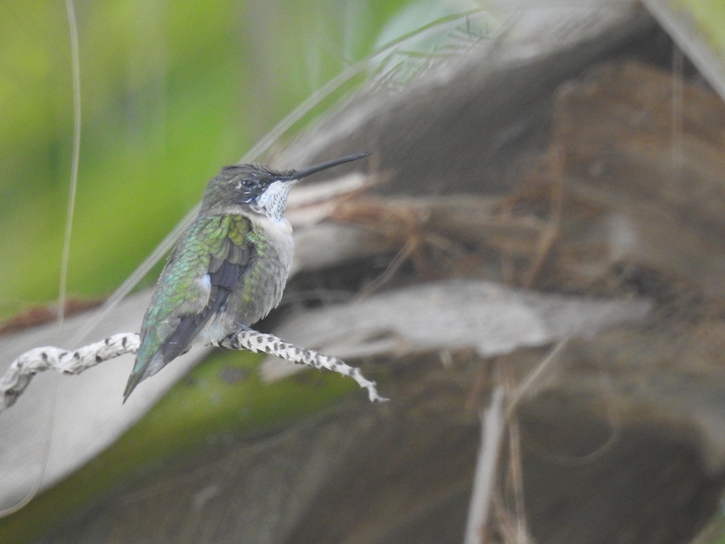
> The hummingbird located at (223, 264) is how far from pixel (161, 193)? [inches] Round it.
Straight line: 4in.
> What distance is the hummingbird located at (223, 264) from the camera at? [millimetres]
Its depth is about 242mm.
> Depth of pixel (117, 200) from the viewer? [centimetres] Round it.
It's about 34cm away.
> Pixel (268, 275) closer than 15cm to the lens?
no
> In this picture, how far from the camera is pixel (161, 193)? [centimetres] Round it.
34cm, roughly.
